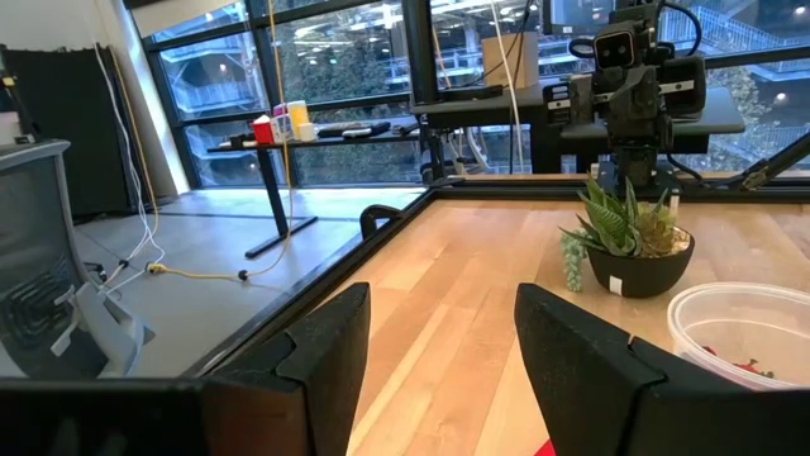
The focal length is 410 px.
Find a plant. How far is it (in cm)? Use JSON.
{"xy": [628, 229], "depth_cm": 38.9}
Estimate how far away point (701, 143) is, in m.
0.844
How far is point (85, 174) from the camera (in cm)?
330.0
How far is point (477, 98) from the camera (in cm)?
114.9
